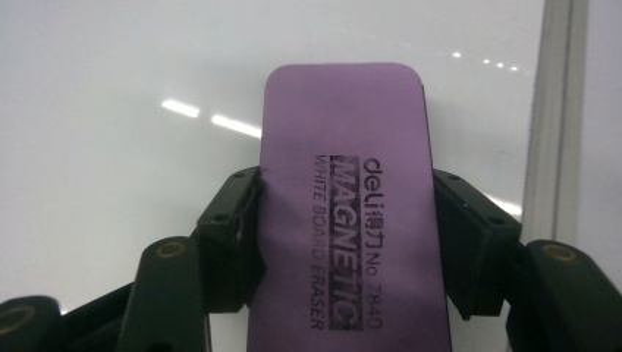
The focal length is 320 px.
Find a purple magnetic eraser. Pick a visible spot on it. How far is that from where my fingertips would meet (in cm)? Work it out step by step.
Where the fingertips would meet: pixel (335, 194), depth ≈ 11.2 cm
Purple magnetic eraser: pixel (351, 294), depth ≈ 7.8 cm
Ahead = object depth - fingertip depth = 7.8 - 11.2 = -3.4 cm
Right of the fingertips ≈ 0.1 cm
Down from the fingertips ≈ 2.3 cm
Total distance = sqrt(ahead^2 + right^2 + down^2) = sqrt((-3.4)^2 + 0.1^2 + 2.3^2) = 4.1 cm
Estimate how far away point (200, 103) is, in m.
0.135
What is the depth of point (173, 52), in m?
0.144
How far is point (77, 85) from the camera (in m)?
0.140
